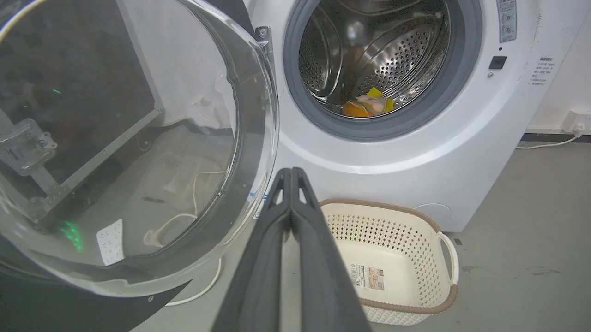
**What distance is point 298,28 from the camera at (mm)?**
389 millimetres

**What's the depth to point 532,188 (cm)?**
76.6 centimetres

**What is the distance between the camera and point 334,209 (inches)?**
23.4 inches

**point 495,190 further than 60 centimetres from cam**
yes

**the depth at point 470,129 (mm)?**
448 millimetres

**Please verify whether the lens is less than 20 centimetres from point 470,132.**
no

